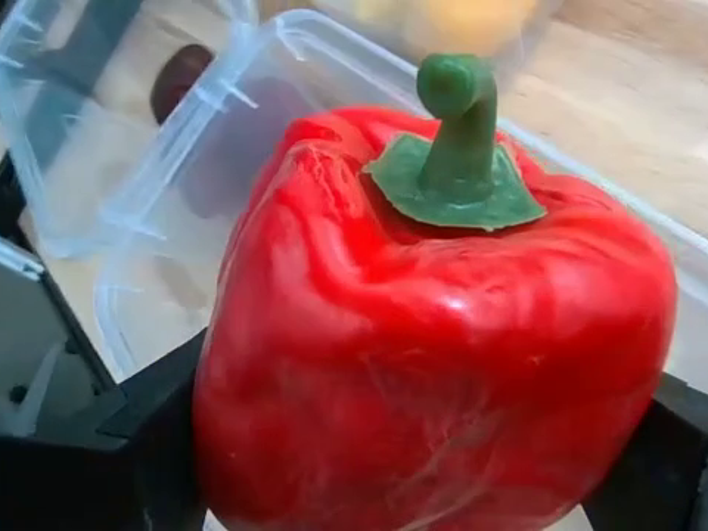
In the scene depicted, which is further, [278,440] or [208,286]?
[208,286]

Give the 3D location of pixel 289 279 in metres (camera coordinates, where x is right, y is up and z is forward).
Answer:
(-0.008, -0.002, 0.063)

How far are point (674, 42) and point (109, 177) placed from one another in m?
0.52

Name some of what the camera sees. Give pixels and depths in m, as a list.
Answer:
- red pepper [432, 325]: 0.059 m

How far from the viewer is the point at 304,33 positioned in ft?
0.72

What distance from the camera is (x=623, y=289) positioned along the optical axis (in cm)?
6.3

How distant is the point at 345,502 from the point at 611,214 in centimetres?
5.8

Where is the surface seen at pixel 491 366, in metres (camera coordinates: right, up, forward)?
(0.017, -0.013, 0.060)

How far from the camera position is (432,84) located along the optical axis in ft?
0.21

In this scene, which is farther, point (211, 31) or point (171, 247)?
point (211, 31)

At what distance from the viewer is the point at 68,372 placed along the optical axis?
176.6cm

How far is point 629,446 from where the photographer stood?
74 mm

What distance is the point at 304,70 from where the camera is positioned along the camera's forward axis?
0.24 metres

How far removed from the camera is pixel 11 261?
557mm

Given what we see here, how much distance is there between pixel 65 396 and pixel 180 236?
5.992ft

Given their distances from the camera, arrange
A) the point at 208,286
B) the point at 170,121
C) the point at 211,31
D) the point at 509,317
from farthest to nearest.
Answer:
the point at 211,31
the point at 208,286
the point at 170,121
the point at 509,317

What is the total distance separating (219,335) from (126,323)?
212 millimetres

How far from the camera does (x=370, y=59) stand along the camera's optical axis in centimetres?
19.9
